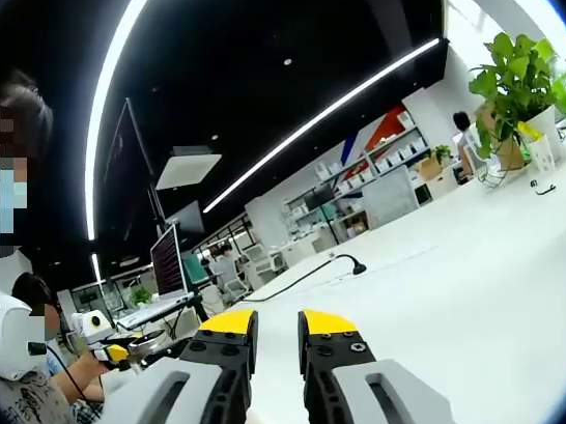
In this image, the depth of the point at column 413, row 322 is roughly 21 centimeters.
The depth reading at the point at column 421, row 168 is 224 centimeters.
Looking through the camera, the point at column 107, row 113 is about 172 centimeters away.
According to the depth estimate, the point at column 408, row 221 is 78 centimeters from the camera.
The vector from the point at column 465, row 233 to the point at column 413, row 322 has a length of 27 centimeters.
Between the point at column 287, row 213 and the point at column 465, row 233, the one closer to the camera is the point at column 465, row 233.
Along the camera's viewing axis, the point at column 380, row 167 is 452 centimeters out.
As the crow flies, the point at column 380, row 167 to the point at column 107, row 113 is 509 centimeters.
